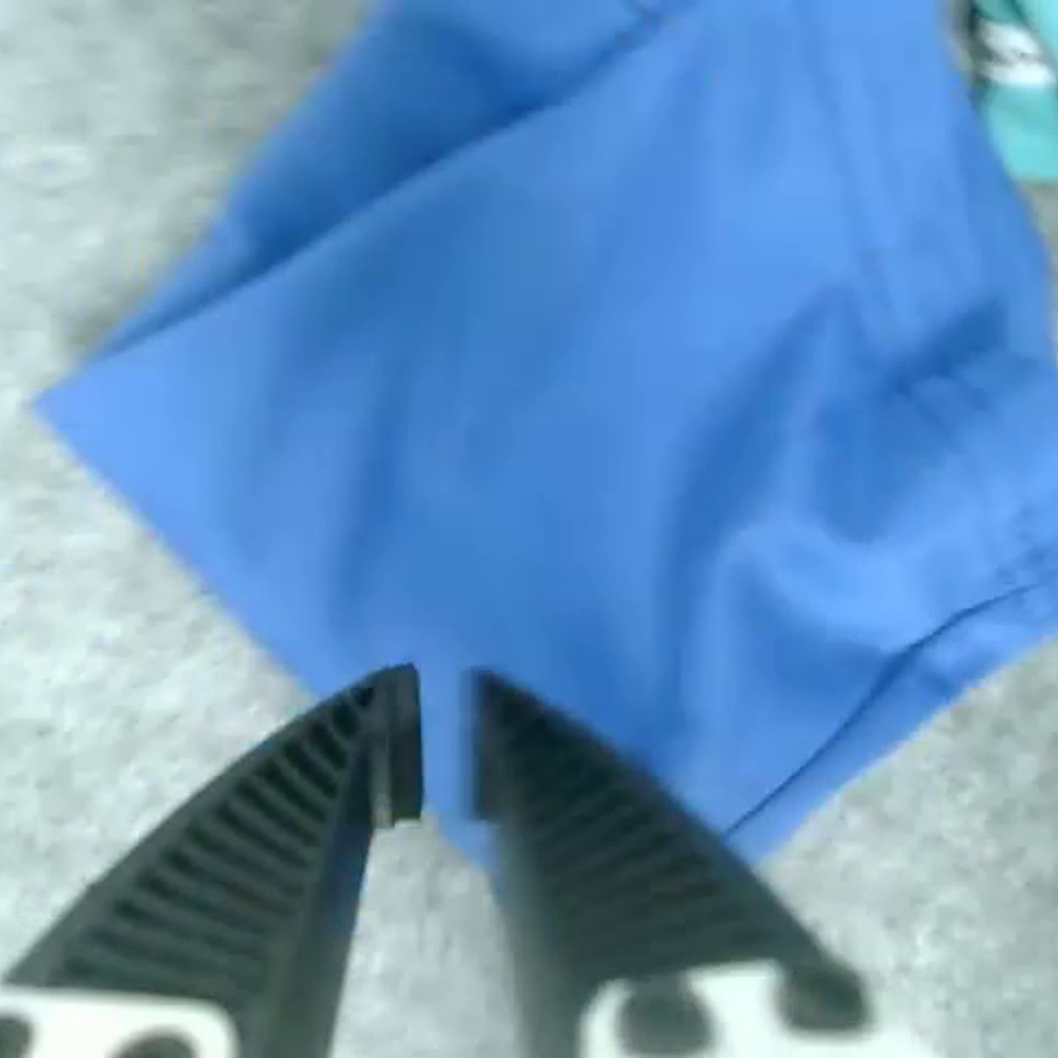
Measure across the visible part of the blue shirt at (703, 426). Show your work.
Physical size: about 17.3 cm
Endpoints: (340, 55), (962, 692)
Size in pixels = sqrt((962 - 340)^2 + (692 - 55)^2) = 890 px
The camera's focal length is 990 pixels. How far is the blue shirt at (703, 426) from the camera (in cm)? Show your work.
Distance = focal length * physical size / size in pixels = 990 * 17.3 / 890 = 19.2 cm
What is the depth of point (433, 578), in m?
0.21
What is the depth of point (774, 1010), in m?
0.07
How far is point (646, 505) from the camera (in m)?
0.20
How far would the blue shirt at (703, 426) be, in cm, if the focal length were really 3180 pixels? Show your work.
Distance = focal length * physical size / size in pixels = 3180 * 17.3 / 890 = 61.8 cm
